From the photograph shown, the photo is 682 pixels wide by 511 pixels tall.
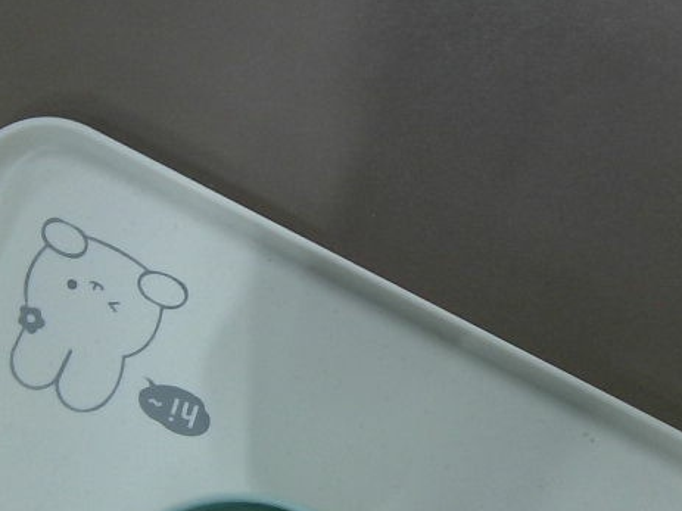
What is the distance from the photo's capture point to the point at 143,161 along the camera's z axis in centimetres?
24.6

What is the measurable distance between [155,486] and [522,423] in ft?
0.455

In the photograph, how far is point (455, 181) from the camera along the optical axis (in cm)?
24.8

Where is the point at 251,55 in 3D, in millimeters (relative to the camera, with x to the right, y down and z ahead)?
(-33, -73, 253)

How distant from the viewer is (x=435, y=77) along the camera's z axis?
248 mm

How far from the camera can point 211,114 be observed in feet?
0.832

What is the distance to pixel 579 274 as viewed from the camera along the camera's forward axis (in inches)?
9.67

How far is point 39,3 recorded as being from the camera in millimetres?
257

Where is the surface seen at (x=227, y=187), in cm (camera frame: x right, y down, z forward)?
(-4.2, -2.5, 25.3)

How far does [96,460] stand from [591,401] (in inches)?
7.25

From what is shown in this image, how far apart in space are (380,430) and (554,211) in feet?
0.334

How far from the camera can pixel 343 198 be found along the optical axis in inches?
9.88

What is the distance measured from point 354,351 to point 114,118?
4.90 inches

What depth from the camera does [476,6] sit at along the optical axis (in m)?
0.247

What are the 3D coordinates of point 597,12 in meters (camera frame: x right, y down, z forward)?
(0.091, -0.086, 0.245)

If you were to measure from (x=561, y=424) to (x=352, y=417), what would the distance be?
7.5 cm

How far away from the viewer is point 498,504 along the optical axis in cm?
24.5
